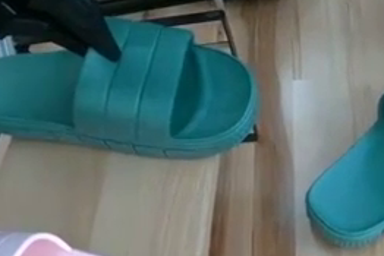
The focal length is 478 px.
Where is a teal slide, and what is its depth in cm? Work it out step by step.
Location: (110, 88)
Opposite edges: (105, 148), (124, 19)
Apparent size = √((124 - 105)² + (148 - 19)²) = 130 px
Real size ≈ 10.4 cm
Depth = focal length × real size / apparent size = 478 × 10.4 / 130 = 38.2 cm
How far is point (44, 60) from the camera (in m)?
0.424
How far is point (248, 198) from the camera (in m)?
0.521
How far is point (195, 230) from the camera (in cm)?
51.7
